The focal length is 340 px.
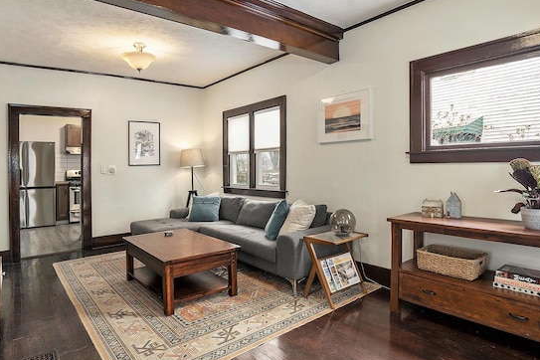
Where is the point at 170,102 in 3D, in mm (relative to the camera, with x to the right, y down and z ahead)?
(-1706, -1320, 5876)

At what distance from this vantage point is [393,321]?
2.68 meters

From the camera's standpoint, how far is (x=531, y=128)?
250 centimetres

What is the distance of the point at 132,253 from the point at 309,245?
5.97ft

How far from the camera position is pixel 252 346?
232 centimetres

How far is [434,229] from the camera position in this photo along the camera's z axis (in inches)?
99.9

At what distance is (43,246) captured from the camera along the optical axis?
5376mm

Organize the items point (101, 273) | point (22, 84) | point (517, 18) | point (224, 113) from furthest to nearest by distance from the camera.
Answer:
point (224, 113) > point (22, 84) > point (101, 273) > point (517, 18)

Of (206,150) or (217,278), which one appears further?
(206,150)

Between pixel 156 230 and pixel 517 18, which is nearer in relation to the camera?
pixel 517 18

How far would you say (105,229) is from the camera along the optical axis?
5.27 metres

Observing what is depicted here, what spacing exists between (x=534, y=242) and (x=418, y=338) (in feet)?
3.21

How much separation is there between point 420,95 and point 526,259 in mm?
1523

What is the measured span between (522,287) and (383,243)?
1285 mm

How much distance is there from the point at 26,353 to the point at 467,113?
12.1 feet

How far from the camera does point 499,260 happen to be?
8.74 feet

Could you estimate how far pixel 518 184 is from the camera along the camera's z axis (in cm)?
254

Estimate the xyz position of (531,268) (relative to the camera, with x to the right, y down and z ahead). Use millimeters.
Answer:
(1895, 638, 2511)

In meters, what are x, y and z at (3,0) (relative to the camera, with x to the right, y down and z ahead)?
(-2.26, -1.52, 2.89)

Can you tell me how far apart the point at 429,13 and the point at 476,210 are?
1723 mm

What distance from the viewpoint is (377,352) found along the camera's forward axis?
7.36ft

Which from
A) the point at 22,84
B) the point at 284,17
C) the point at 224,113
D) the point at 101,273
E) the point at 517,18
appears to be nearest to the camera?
the point at 517,18

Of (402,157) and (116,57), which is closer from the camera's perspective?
(402,157)
